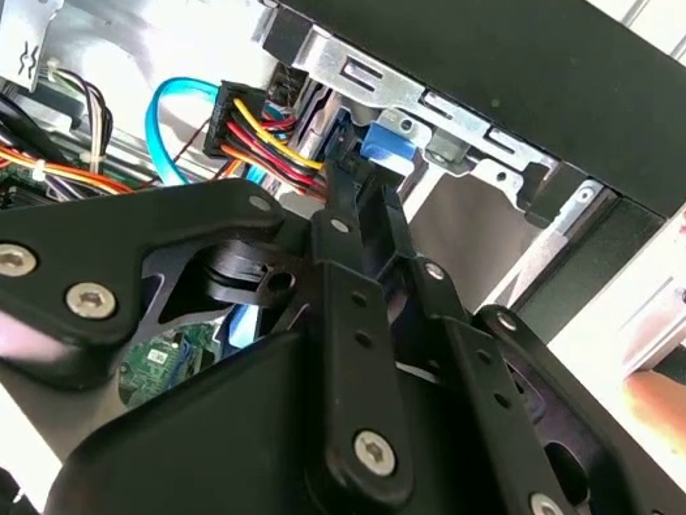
camera depth of the spot at pixel (44, 90)	11 inches.
farther object (the spot at pixel (536, 236) | the spot at pixel (158, 198))	The spot at pixel (536, 236).
camera range to the spot at pixel (423, 155)	6 inches.
nearer the camera, the spot at pixel (416, 35) or the spot at pixel (21, 290)	The spot at pixel (21, 290).
range the spot at pixel (44, 90) to the spot at pixel (536, 236)	11 inches.
the spot at pixel (77, 502) z distance from camera	2 inches.
